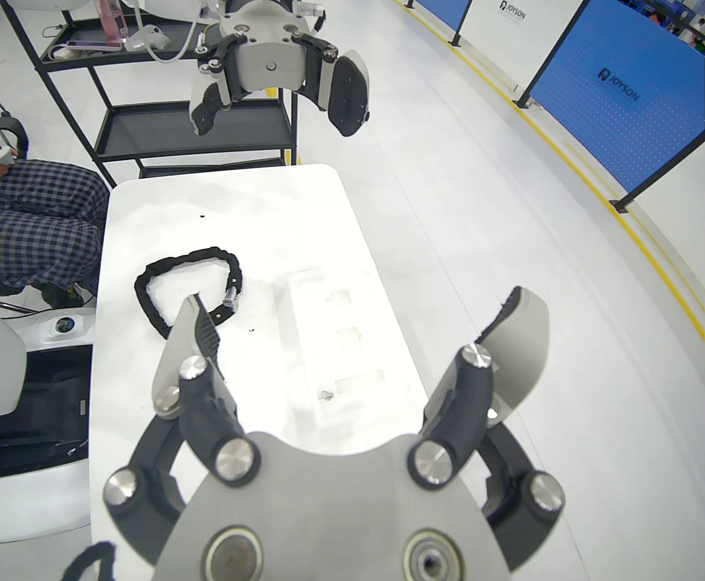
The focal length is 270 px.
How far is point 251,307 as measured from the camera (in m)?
0.555

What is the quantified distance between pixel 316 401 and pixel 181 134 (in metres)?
1.170

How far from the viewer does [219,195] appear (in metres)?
0.677

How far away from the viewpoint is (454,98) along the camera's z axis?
232.2cm

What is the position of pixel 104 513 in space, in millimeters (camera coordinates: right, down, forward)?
(-371, 366, 358)

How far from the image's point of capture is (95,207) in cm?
77.7

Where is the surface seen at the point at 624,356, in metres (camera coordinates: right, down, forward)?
(1.555, 0.439, 1.331)

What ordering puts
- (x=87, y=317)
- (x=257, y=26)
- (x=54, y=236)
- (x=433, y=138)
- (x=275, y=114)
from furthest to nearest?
1. (x=433, y=138)
2. (x=275, y=114)
3. (x=87, y=317)
4. (x=54, y=236)
5. (x=257, y=26)

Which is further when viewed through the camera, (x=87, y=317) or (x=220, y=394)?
(x=87, y=317)

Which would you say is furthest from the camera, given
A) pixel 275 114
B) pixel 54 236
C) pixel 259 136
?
pixel 275 114

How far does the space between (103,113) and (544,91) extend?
352.2 centimetres

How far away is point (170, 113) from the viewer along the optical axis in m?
1.113

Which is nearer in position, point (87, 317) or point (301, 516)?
point (301, 516)

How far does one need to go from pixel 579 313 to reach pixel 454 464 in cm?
189.3

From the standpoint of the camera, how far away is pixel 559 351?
1285 millimetres

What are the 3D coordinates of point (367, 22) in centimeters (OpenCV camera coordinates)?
(26.3, -289.6, 283.6)

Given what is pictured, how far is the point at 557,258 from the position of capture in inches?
62.42

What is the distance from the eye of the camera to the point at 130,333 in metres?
0.489

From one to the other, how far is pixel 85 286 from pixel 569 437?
1.969m

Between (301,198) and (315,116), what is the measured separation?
4.732 feet

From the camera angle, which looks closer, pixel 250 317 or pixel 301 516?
pixel 301 516

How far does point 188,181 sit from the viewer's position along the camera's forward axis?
680mm

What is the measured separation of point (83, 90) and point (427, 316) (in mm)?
2689
